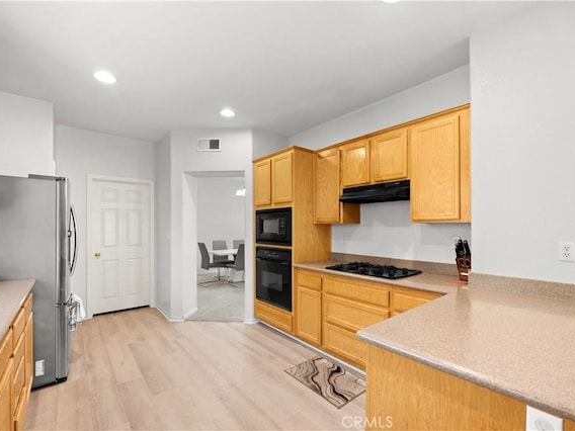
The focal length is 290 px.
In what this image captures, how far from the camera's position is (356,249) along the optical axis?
11.3 ft

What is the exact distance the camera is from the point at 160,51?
2.29 m

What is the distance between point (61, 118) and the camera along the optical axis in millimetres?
3772

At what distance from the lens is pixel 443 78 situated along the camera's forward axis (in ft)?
8.61

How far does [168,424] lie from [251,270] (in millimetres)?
2174

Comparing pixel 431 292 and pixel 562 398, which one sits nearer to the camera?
pixel 562 398

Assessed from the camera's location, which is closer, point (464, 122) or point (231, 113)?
point (464, 122)

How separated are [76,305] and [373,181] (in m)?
3.06

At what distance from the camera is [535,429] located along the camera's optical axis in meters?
0.76

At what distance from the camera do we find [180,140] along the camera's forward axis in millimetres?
4211

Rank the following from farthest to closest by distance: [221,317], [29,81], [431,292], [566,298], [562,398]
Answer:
[221,317] → [29,81] → [431,292] → [566,298] → [562,398]

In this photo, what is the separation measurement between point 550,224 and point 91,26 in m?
3.18

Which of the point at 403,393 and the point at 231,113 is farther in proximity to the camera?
the point at 231,113

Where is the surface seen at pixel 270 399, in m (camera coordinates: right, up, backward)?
(-0.13, -1.43, -2.28)

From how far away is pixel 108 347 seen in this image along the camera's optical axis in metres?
3.24

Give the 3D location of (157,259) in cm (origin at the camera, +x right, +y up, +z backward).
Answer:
(-209, -71, -476)

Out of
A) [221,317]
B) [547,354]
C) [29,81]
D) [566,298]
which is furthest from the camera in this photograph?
[221,317]

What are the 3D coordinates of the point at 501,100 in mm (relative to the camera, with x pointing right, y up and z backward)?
(1409, 756, -1889)

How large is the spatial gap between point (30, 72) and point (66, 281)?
72.9 inches

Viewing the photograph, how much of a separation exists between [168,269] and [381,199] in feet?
10.4

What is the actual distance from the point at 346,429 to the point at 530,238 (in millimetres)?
1700

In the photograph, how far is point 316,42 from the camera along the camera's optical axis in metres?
2.17

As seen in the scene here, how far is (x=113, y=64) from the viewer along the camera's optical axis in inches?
97.5
